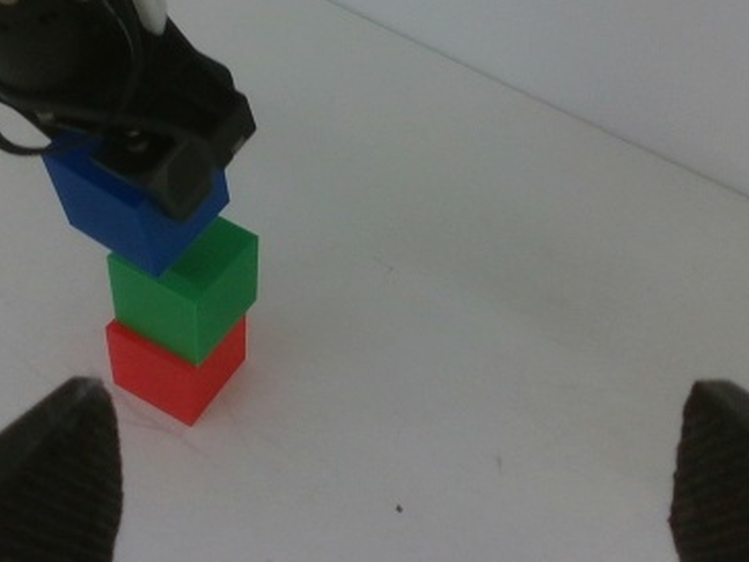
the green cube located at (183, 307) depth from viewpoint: 424 mm
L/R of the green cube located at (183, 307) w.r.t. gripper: left
